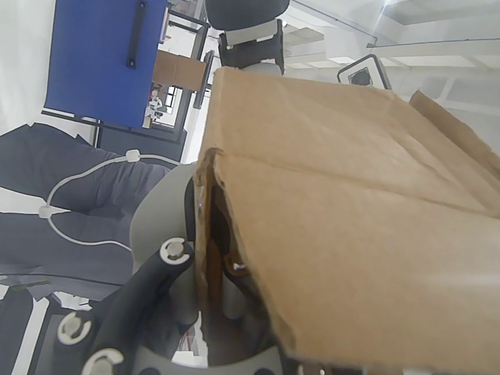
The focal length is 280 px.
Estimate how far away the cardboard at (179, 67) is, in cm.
72.3
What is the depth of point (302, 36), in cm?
646.7
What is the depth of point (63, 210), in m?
0.775
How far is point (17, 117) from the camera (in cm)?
41.6
